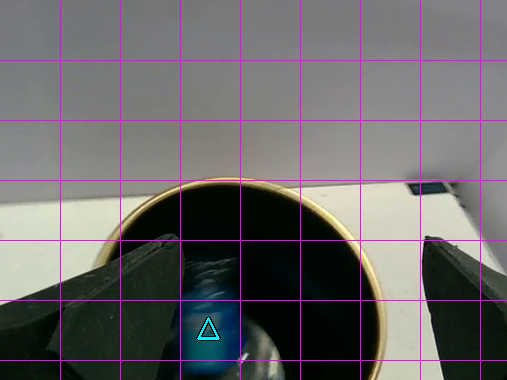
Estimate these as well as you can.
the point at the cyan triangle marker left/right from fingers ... 10.3 centimeters left
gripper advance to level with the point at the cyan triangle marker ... 8.7 centimeters
